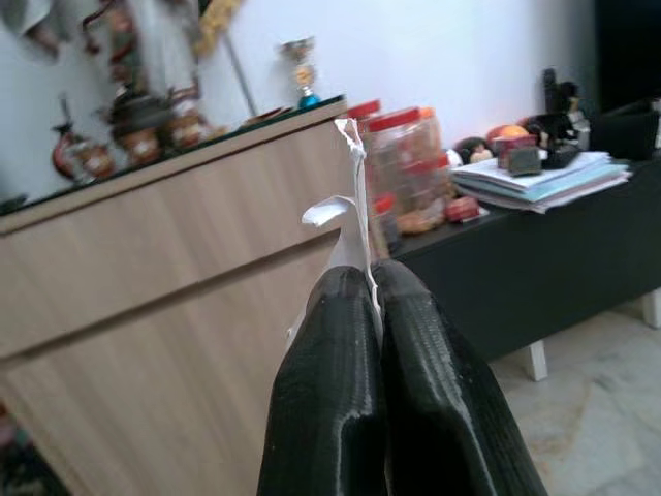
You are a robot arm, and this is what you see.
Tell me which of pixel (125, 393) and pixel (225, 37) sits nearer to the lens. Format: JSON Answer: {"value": "pixel (125, 393)"}
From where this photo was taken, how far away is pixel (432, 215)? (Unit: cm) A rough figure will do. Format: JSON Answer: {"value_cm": 92}
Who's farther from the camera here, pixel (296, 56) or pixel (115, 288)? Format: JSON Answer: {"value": "pixel (296, 56)"}
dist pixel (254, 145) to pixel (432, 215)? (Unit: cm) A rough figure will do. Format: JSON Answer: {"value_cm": 49}
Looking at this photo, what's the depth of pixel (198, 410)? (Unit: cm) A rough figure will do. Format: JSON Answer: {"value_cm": 63}
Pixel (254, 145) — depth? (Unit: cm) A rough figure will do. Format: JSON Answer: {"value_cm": 55}
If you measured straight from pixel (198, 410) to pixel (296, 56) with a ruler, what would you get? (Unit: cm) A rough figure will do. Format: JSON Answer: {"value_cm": 81}
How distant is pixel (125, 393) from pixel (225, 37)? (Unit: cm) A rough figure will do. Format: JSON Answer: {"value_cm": 78}
